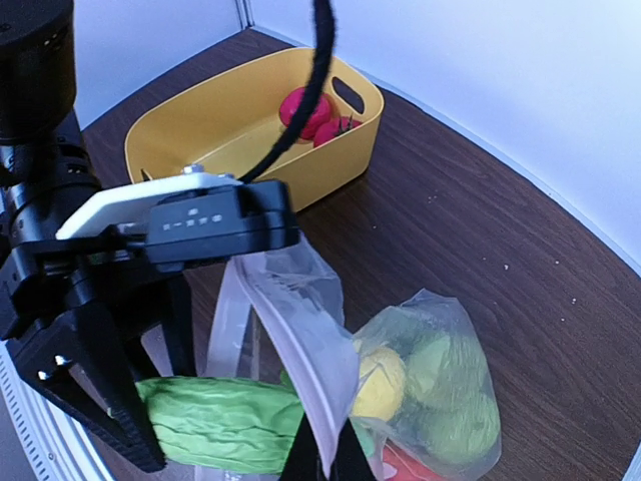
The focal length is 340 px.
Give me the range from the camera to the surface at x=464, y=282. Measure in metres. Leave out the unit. 0.39
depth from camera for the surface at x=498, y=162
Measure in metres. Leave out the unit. 0.48
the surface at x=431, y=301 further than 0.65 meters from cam no
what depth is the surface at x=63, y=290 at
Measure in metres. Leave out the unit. 0.11
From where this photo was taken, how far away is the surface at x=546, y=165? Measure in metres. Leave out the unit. 0.45
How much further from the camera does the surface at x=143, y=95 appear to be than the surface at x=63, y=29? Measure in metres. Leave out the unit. 0.54
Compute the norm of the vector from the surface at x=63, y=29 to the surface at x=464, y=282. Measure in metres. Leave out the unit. 0.43
